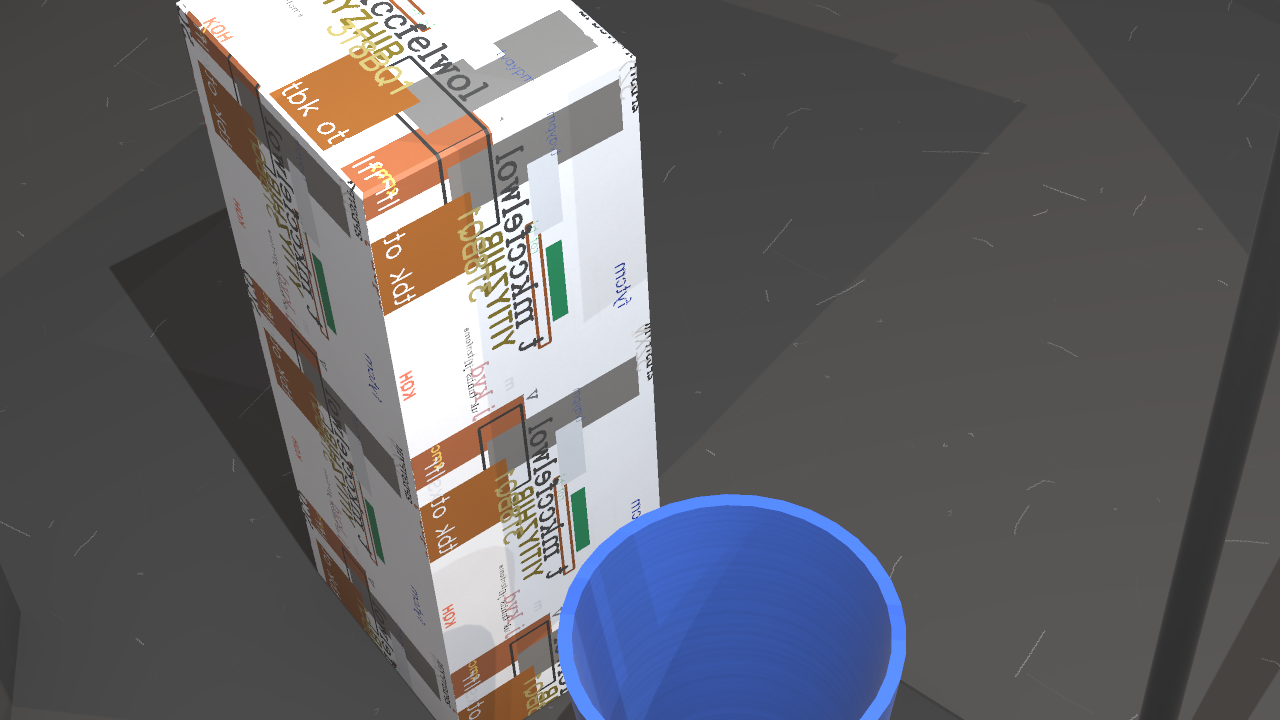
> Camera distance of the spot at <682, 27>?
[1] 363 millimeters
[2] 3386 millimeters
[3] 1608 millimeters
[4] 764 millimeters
[4] 764 millimeters
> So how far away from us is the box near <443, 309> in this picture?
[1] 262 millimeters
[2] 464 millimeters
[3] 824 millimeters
[2] 464 millimeters
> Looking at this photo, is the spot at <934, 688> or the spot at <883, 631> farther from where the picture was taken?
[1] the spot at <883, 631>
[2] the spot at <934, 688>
[2] the spot at <934, 688>
